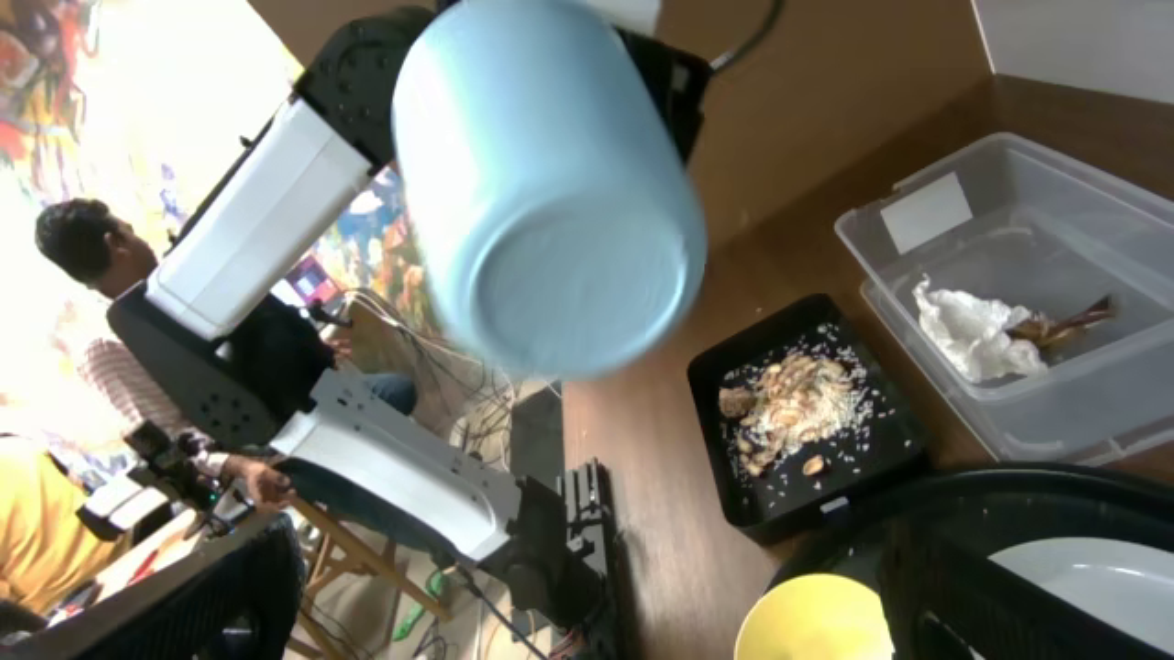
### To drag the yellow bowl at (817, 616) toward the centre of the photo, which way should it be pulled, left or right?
left

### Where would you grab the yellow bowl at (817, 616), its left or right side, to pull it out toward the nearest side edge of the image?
right

